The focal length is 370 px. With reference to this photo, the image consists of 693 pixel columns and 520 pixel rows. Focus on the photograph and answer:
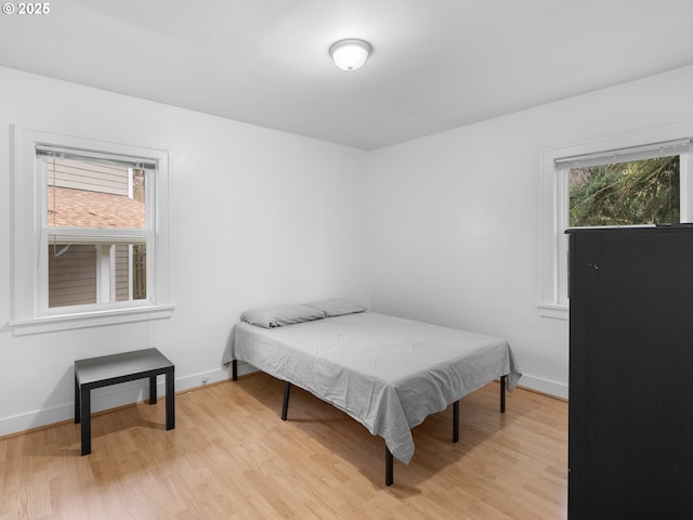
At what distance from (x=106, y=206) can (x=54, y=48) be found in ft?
3.66

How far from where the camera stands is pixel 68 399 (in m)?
2.70

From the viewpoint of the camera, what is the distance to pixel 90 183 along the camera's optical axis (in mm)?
2867

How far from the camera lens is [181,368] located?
3240mm

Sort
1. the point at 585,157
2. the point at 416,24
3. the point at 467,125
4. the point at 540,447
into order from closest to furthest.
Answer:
the point at 416,24
the point at 540,447
the point at 585,157
the point at 467,125

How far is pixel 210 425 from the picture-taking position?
2.69 metres

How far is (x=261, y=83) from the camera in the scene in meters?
2.73

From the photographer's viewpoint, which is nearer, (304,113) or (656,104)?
(656,104)

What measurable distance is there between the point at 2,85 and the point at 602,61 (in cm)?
386

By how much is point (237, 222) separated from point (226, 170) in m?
0.49

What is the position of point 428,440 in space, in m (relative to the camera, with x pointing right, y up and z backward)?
(0.54, -1.19, -2.47)

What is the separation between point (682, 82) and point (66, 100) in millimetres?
4230

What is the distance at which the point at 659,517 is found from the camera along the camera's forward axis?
808mm

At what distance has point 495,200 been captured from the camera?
3.48m

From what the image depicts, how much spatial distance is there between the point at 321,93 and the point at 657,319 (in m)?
2.68

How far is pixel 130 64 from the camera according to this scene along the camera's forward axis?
94.7 inches

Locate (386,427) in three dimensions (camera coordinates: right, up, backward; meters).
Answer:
(0.21, -0.90, -2.00)

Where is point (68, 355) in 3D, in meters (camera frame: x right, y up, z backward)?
(-2.02, -0.70, -2.71)

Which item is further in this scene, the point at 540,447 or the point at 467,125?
the point at 467,125

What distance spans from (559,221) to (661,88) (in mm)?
1093

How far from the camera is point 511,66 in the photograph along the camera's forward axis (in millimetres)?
2439

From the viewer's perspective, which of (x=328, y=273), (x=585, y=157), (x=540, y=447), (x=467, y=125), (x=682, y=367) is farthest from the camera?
(x=328, y=273)
